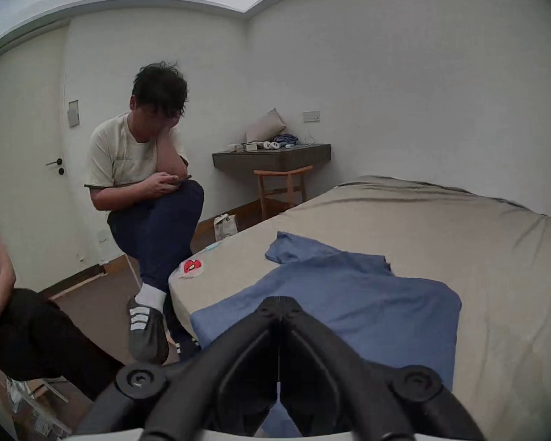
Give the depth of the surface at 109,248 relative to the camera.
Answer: Maybe 147.4 centimeters.
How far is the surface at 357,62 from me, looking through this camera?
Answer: 111.5 centimeters, roughly.
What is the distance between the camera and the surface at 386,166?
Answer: Looks like 131.2 centimeters.
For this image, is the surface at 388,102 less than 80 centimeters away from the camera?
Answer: no
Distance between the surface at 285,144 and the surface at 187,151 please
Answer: The distance is about 92.7 centimeters.
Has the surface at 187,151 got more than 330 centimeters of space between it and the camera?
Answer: no
